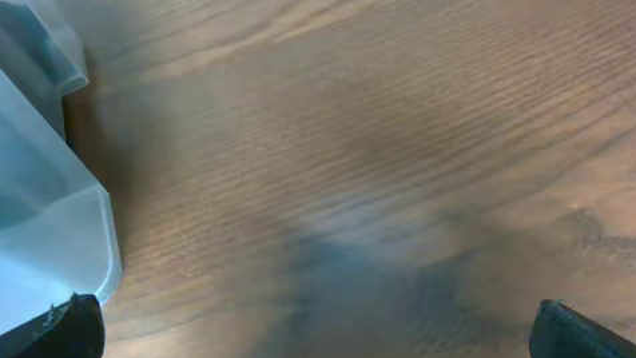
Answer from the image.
The depth at the point at (592, 222) is 19.3 centimeters.
Relative to the camera, the point at (575, 7) sits at a depth of 26.2 centimeters.
As far as I can tell, the point at (418, 10) is 28.6 centimeters from the camera.
In this image, the depth of the point at (583, 210) is roughly 19.7 centimeters.
Of the pair the point at (86, 160) and the point at (571, 323), the one farther out is the point at (86, 160).
Seen from the camera, the point at (571, 43) lies at a depth of 24.9 centimeters.
